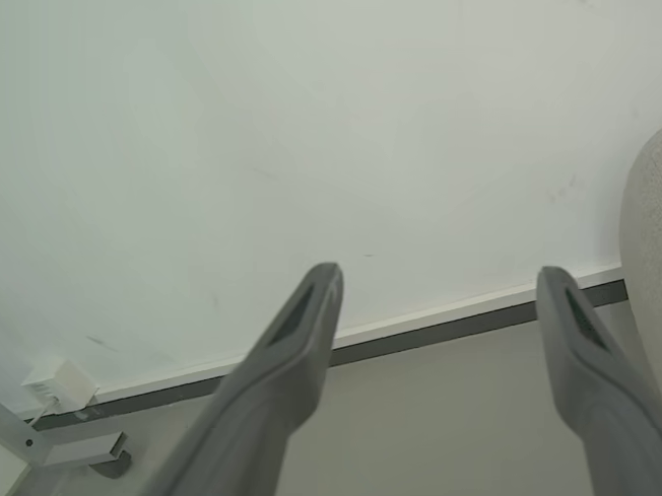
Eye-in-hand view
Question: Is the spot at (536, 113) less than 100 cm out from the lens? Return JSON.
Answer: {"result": true}

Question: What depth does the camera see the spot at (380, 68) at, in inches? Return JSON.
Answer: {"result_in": 22.3}

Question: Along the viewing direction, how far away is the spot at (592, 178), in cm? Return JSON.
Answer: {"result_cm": 57.3}

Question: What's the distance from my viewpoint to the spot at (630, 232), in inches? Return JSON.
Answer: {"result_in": 15.6}

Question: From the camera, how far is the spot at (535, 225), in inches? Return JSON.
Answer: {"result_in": 25.0}

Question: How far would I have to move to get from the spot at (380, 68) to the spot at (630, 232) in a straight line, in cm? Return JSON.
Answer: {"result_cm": 33.3}

